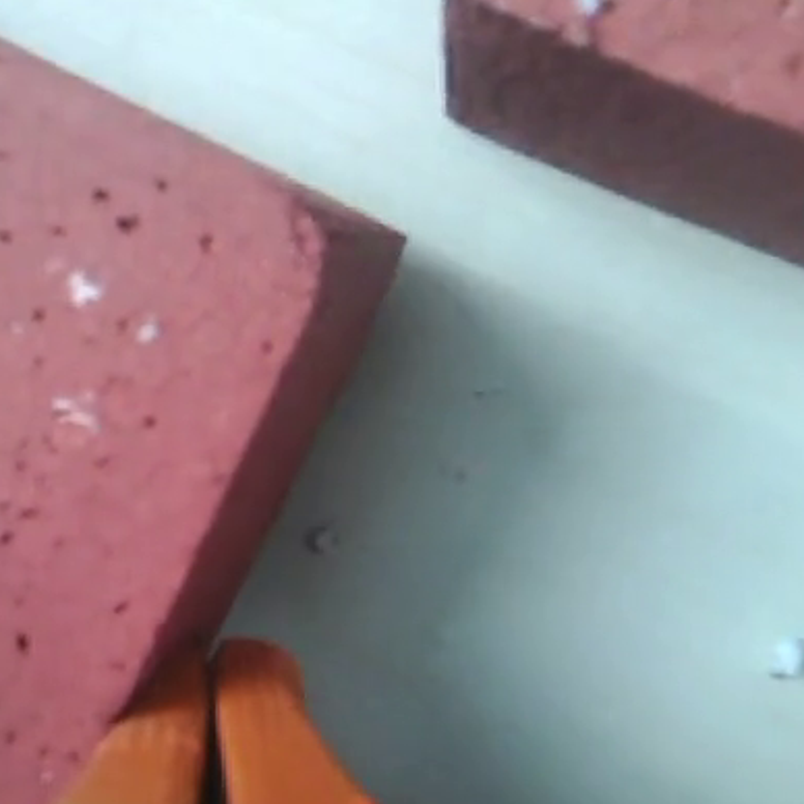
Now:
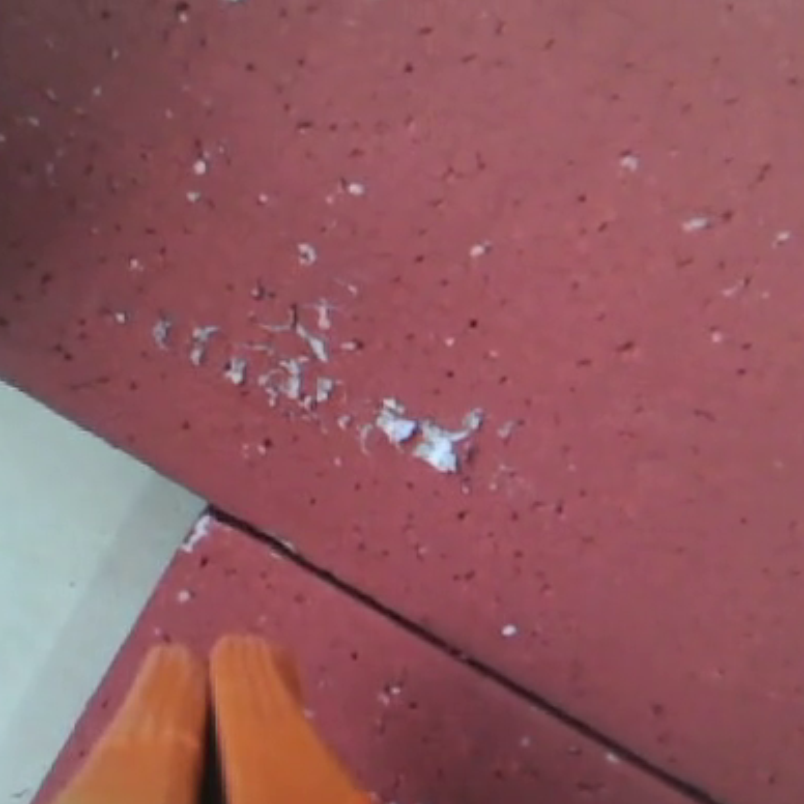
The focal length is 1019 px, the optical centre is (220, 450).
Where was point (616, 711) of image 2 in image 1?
out of view
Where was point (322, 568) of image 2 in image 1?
out of view
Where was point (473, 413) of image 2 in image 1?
out of view
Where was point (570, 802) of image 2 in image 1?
out of view
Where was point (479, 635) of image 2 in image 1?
out of view
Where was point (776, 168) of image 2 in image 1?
out of view
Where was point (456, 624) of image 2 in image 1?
out of view
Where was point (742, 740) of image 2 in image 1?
out of view
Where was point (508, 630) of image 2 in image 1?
out of view
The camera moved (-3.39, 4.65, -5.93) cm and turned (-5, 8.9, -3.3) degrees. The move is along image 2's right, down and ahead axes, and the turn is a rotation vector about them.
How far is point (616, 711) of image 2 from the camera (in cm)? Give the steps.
Same point in image 1: out of view, so can't triangulate
Depth by eye ≈ 16.9 cm
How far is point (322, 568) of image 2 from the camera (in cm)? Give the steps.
Same point in image 1: out of view, so can't triangulate
Depth by eye ≈ 17.1 cm
